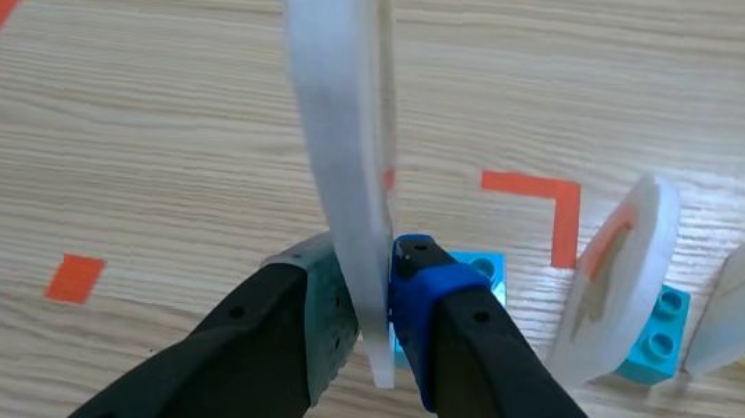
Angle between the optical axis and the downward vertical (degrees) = 28
